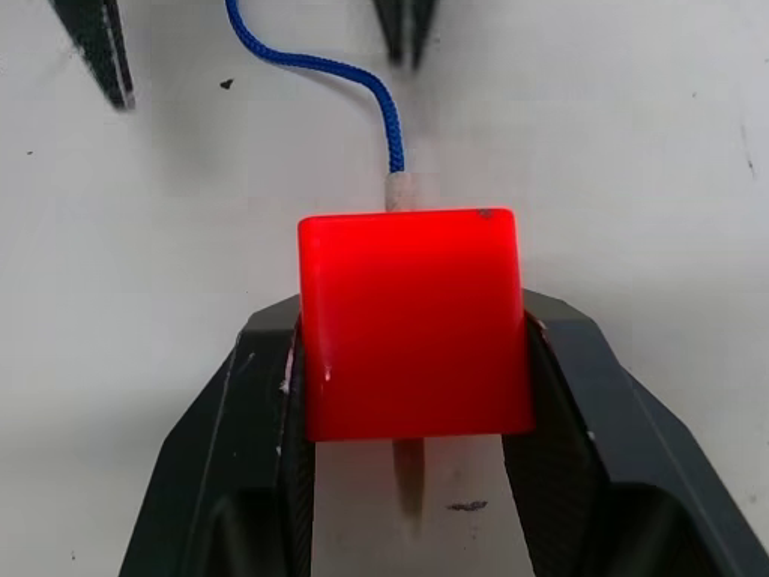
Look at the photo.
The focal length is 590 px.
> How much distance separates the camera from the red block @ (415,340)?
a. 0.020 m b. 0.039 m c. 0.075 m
c
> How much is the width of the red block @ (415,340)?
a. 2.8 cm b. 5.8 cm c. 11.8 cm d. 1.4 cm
a
